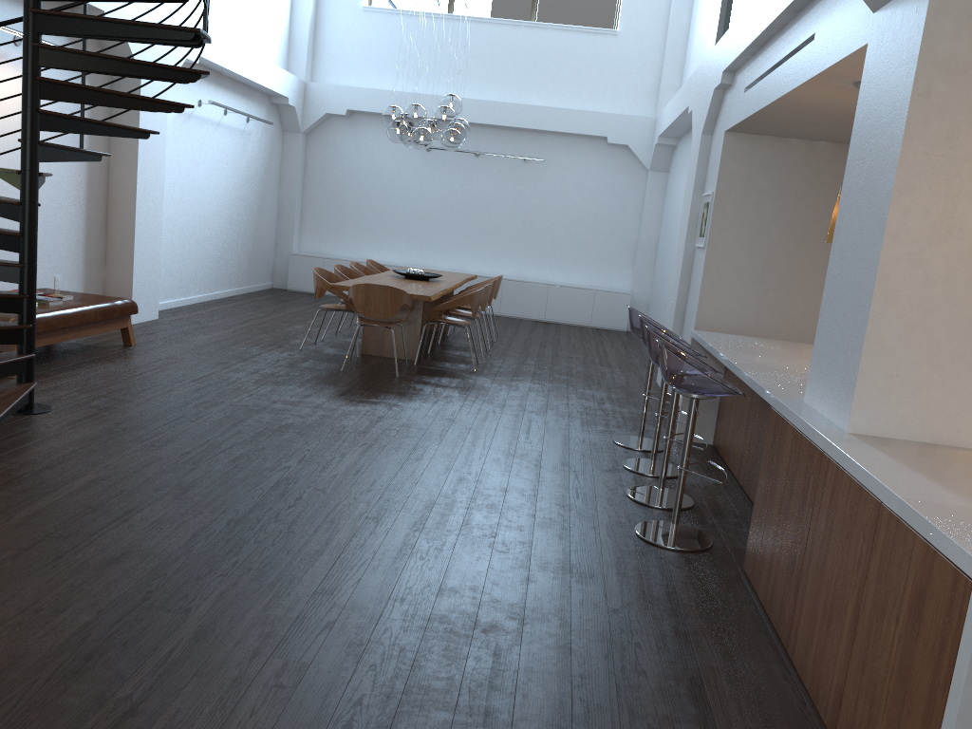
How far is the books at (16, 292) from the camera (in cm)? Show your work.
Edges: (3, 292), (44, 292)
Real size: about 34.9 cm
Apparent size = 44 - 3 = 41 px
Focal length: about 840 px
Distance = focal length * real size / apparent size = 840 * 34.9 / 41 = 715.0 cm
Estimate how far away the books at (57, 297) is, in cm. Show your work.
Edges: (36, 296), (73, 298)
Real size: about 31.5 cm
Apparent size = sqrt((73 - 36)^2 + (298 - 296)^2) = 37 px
Distance = focal length * real size / apparent size = 840 * 31.5 / 37 = 715.1 cm
